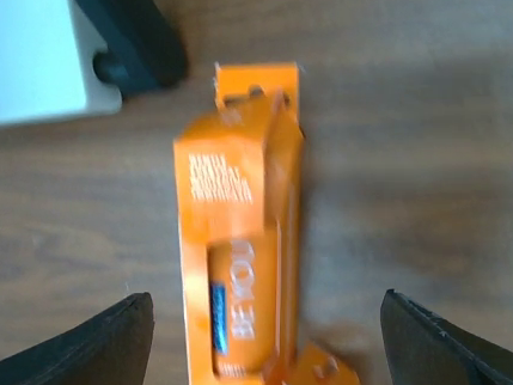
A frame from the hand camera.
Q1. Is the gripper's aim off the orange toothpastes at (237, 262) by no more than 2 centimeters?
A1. No

